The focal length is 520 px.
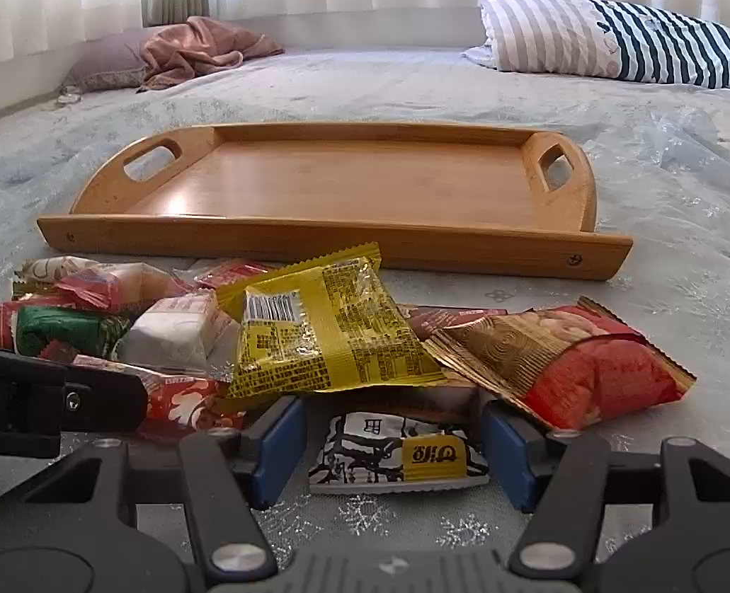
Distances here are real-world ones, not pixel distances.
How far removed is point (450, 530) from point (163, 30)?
1.516m

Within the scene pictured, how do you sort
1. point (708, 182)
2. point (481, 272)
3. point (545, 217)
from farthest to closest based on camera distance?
point (708, 182) > point (545, 217) > point (481, 272)

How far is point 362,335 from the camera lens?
185 mm

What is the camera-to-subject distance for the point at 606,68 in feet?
3.591

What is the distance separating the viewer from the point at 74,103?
104.7cm

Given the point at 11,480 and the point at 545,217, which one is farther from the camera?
the point at 545,217

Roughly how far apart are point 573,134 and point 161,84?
0.920 m

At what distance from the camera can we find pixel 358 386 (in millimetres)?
161

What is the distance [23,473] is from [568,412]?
0.191 metres

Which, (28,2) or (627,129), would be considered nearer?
(627,129)

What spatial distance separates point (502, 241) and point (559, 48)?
42.42 inches

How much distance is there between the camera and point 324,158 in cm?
44.9

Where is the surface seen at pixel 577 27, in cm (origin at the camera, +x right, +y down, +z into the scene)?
(51.8, -66.4, 110.7)

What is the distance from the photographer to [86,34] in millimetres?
1248

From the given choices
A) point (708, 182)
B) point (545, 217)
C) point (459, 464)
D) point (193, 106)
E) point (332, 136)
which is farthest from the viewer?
point (193, 106)

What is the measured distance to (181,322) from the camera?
0.213 meters

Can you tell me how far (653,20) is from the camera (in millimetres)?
1153

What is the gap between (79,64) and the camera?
1.265m

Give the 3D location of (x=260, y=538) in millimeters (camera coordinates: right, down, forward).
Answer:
(-14, 32, 63)

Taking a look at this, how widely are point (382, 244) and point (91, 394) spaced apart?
0.184 m

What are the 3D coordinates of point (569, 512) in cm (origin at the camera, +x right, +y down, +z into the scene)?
(2.8, 3.1, 6.6)

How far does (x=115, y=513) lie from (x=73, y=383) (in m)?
0.058

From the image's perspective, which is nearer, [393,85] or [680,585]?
[680,585]
